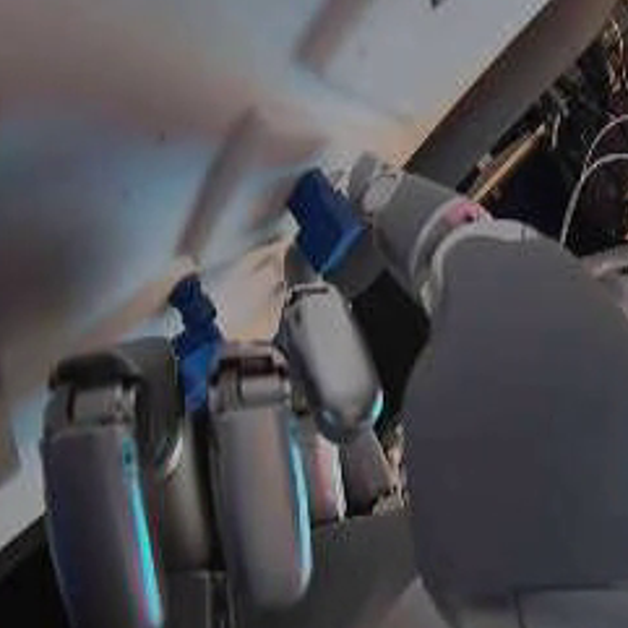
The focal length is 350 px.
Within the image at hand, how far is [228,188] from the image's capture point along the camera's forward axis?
0.100 metres

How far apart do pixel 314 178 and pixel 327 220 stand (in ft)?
0.046

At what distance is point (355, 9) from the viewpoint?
2.94 inches

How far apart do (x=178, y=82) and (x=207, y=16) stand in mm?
13

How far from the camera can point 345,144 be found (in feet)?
0.434

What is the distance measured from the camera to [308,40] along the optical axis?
8.0 cm

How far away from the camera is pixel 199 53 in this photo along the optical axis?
2.53 inches

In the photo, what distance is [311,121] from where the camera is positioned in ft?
0.347

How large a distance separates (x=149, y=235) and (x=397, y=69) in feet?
0.297

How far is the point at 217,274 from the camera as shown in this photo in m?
0.153

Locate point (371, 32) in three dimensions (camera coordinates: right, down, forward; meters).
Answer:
(0.013, -0.061, 0.083)

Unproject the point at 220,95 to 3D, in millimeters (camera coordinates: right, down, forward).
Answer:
(-24, -41, 77)

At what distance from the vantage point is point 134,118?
65mm

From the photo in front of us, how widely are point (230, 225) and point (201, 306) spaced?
3.3 centimetres

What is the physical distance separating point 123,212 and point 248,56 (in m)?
0.042

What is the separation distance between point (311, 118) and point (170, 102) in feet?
0.159

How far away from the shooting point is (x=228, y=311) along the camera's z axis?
19.5 centimetres

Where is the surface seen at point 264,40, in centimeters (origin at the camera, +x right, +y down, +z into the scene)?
(-1.4, -5.0, 7.3)
